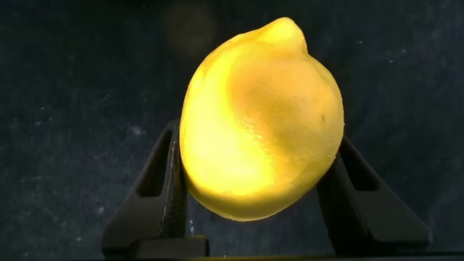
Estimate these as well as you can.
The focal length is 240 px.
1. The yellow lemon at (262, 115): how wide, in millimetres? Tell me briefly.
65 mm, roughly.
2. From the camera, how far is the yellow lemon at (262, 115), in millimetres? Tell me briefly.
The depth is 73 mm.
